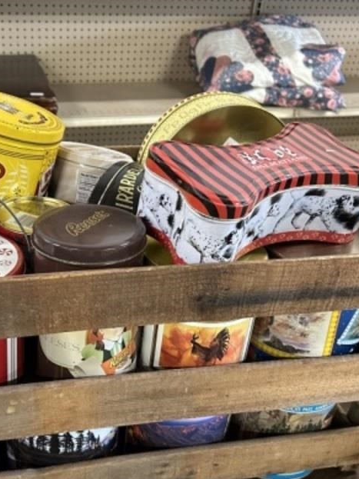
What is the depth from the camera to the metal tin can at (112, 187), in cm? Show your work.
Opposite edges: (132, 161), (122, 209)
Actual size across the line of sight: about 8.1 cm
Apparent size = sqrt((132 - 122)^2 + (209 - 161)^2) = 49 px
Focal length: about 630 px
Depth = focal length * actual size / apparent size = 630 * 8.1 / 49 = 104.1 cm
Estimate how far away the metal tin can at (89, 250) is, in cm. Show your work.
Opposite edges: (88, 203), (88, 377)
Actual size across the line of sight: about 24.6 cm
Apparent size = 377 - 203 = 174 px
Depth = focal length * actual size / apparent size = 630 * 24.6 / 174 = 89.1 cm
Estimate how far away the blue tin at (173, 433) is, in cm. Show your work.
Opposite edges: (129, 438), (228, 428)
Actual size across the line of sight: about 16.3 cm
Apparent size = sqrt((228 - 129)^2 + (438 - 428)^2) = 100 px
Depth = focal length * actual size / apparent size = 630 * 16.3 / 100 = 102.7 cm
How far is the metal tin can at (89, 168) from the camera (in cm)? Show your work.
Opposite edges: (56, 161), (133, 161)
Actual size across the line of sight: about 13.4 cm
Apparent size = 133 - 56 = 77 px
Depth = focal length * actual size / apparent size = 630 * 13.4 / 77 = 109.6 cm
